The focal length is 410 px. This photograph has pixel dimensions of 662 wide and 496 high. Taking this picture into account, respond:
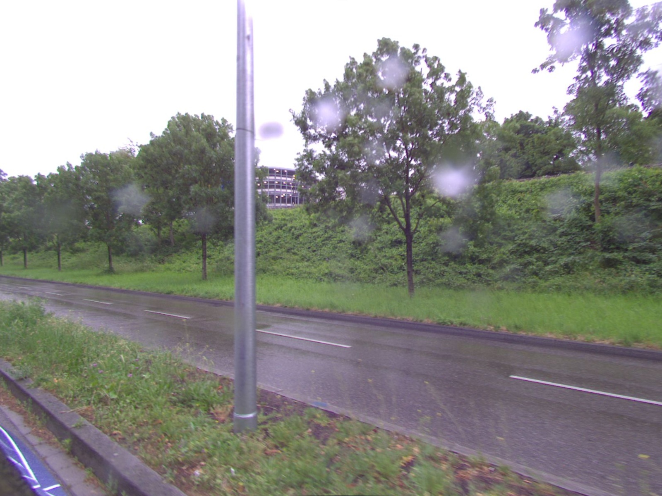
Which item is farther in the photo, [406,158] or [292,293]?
[292,293]

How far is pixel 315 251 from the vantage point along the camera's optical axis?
2777 cm

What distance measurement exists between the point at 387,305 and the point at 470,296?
309 centimetres

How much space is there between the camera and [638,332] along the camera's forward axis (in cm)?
775

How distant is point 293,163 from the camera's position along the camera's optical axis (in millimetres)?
14510

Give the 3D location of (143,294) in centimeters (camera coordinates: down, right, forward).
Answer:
(226, -932, 2094)

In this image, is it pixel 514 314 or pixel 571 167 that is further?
pixel 571 167

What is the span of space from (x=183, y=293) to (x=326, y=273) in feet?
23.3

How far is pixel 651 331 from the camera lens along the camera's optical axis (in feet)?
25.9

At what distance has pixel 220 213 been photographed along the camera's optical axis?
22227 mm

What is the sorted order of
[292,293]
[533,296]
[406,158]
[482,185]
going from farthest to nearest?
[292,293] → [482,185] → [406,158] → [533,296]

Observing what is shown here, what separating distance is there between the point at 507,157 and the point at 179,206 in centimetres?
1745

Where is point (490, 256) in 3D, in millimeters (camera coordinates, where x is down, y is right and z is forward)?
(402, 7292, 18547)

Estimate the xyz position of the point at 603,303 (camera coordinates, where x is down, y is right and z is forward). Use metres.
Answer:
(1.42, 7.21, 10.66)

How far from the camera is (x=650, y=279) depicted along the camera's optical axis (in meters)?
12.8

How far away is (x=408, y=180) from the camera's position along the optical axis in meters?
14.4

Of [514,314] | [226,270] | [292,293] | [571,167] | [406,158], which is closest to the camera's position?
[514,314]

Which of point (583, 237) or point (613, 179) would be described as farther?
point (613, 179)

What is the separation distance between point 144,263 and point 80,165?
11512 mm

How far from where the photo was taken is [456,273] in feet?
59.8

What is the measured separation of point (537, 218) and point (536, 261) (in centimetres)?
409

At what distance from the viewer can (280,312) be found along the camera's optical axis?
1374cm

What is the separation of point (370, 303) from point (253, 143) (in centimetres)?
1034
